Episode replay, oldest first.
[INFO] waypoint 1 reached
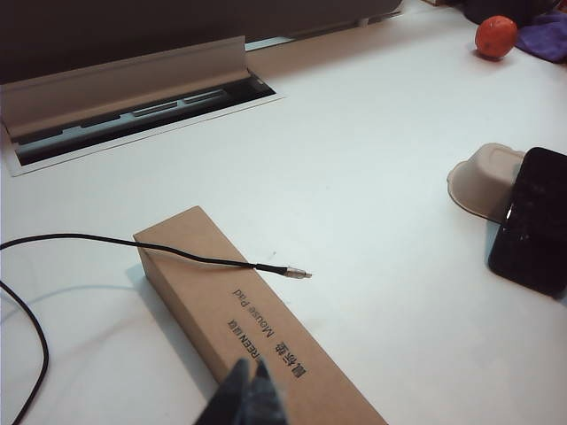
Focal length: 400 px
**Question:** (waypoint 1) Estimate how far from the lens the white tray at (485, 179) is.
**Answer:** 19.6 in

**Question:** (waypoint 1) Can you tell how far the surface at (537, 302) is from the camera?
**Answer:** 16.8 in

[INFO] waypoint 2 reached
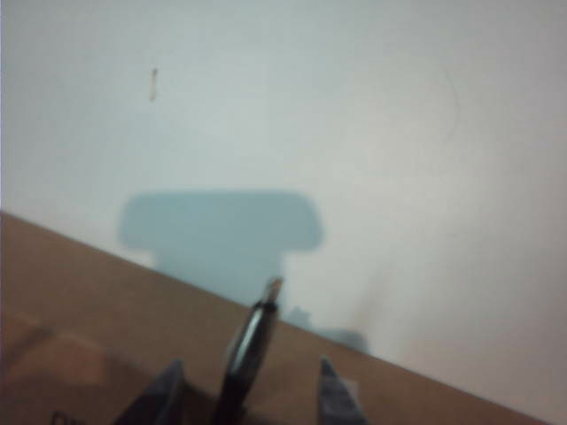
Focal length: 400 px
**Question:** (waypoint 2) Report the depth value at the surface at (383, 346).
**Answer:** 6.5 in

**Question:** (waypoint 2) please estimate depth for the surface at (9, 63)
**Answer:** 7.1 in

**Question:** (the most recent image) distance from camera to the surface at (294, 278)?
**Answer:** 6.6 in

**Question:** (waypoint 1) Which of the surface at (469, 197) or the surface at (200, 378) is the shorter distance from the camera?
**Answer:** the surface at (200, 378)

